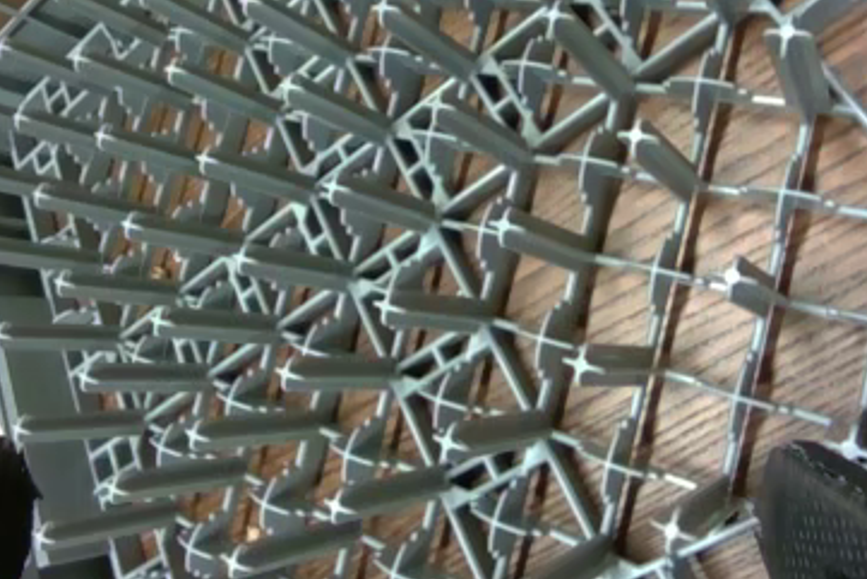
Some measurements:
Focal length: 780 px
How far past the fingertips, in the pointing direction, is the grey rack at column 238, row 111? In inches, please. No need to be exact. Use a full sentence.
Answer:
Moving straight along its axis, the tool tip reaches the level of the grey rack at column 238, row 111 after 13in.
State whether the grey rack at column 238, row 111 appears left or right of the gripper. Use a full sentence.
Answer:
Relative to my fingers, the grey rack at column 238, row 111 is on my left.
